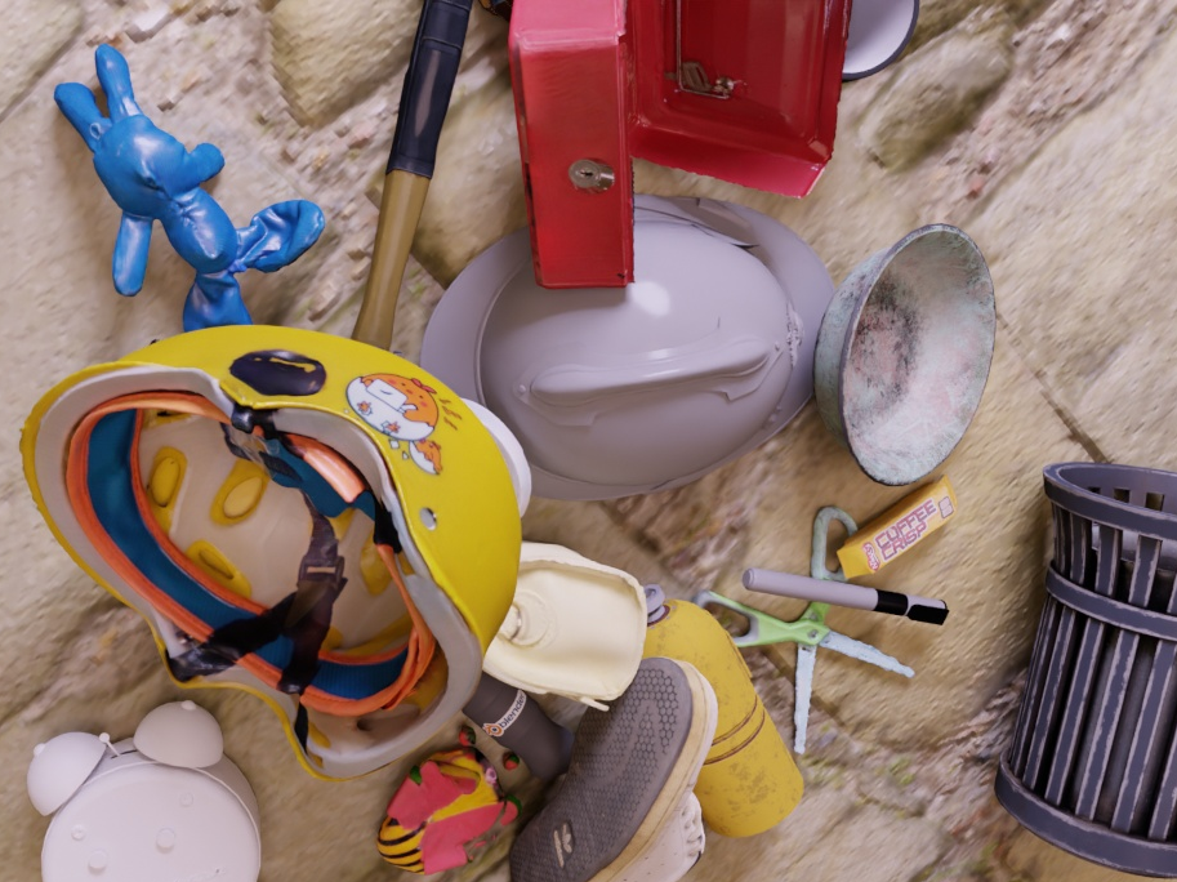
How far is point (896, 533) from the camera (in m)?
0.761
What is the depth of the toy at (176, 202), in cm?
64.1
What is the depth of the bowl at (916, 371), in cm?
72.0
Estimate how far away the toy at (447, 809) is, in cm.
75.1
